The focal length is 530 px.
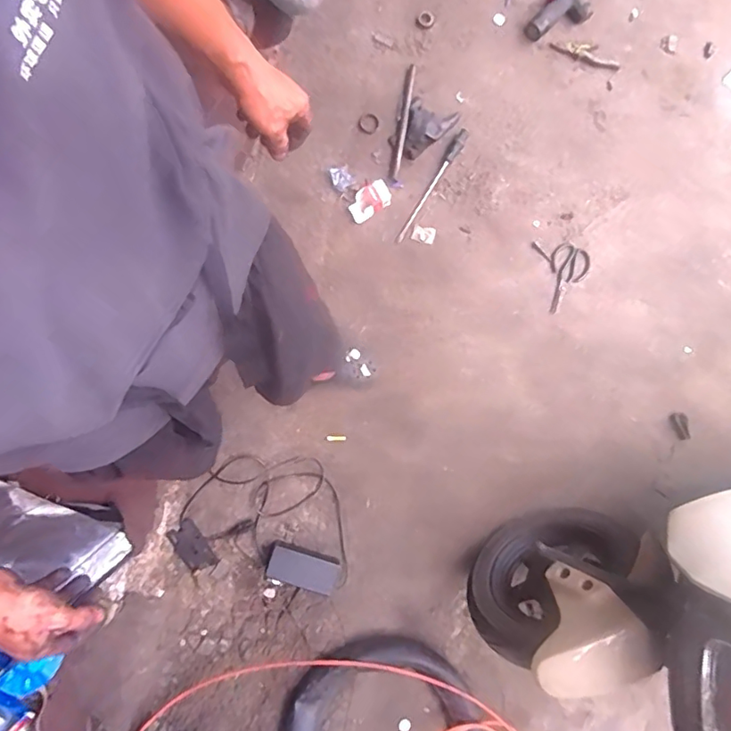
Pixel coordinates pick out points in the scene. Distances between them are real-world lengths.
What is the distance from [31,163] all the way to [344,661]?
4.159ft

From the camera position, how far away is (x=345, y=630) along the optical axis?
1294mm

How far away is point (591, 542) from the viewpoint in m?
1.20

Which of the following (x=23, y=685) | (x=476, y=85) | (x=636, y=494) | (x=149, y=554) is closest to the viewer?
(x=23, y=685)

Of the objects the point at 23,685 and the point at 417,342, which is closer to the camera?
the point at 23,685

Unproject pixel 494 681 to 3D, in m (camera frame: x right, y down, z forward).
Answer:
(0.312, 0.765, 1.293)

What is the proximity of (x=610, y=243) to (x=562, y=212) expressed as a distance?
0.15m

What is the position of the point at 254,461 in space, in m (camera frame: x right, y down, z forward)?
(-0.269, 0.232, 1.294)

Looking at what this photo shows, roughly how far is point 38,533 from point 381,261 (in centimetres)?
98.6

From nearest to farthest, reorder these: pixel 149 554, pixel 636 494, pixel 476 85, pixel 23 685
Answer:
1. pixel 23 685
2. pixel 149 554
3. pixel 636 494
4. pixel 476 85

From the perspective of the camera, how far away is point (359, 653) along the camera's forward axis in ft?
4.14

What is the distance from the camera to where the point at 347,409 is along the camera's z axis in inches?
52.46

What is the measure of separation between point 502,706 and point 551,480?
0.55 m

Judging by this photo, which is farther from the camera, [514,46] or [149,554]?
[514,46]

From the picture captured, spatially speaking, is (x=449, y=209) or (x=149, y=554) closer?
(x=149, y=554)

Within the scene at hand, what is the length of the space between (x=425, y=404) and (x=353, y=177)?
2.047 ft

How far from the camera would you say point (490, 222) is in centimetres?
143.1

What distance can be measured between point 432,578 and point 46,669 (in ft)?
2.71

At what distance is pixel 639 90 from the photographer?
1.53 meters

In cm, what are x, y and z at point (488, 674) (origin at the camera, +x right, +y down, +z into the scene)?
(29.9, 74.9, 129.5)

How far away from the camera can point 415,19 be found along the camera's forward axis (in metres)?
1.50

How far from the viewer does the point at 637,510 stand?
1.33 meters

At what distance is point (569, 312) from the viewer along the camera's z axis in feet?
4.64
